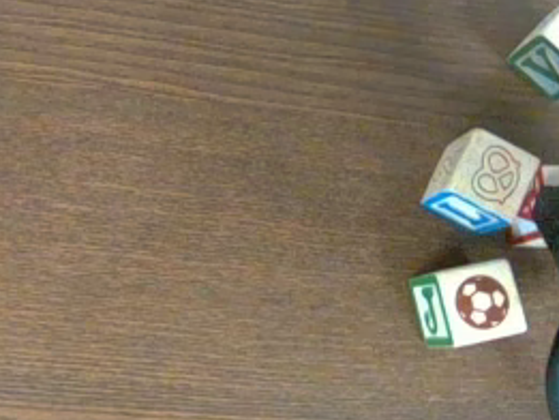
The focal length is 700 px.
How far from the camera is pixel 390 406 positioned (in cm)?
30.7

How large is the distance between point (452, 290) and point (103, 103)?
0.168 metres

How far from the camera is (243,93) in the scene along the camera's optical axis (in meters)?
0.323

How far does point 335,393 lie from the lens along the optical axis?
30.3 cm

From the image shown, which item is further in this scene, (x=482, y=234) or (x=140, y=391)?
(x=482, y=234)

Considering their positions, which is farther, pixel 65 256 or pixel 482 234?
pixel 482 234

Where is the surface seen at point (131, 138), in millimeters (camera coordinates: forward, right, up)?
(308, -67, 32)

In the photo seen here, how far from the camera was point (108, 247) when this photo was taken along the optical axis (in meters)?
0.297

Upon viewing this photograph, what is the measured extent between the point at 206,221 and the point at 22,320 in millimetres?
91

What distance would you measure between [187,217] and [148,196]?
2.0 cm

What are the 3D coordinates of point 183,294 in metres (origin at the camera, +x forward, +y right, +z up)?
(0.299, -0.042, -0.037)

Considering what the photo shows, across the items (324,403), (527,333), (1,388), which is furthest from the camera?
(527,333)

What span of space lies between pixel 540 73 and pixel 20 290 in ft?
0.825

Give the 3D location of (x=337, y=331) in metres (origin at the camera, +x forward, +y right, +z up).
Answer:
(0.309, 0.024, -0.053)

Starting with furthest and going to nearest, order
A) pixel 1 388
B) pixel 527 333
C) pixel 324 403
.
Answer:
pixel 527 333
pixel 324 403
pixel 1 388

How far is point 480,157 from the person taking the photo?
0.994ft

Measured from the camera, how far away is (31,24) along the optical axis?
310 mm

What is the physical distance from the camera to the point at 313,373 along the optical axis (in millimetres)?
303

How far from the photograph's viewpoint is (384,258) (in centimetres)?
32.0

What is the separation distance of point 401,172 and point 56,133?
0.514 ft

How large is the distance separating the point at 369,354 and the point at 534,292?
0.080 metres

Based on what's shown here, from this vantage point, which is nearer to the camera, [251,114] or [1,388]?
[1,388]

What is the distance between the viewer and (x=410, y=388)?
12.21 inches
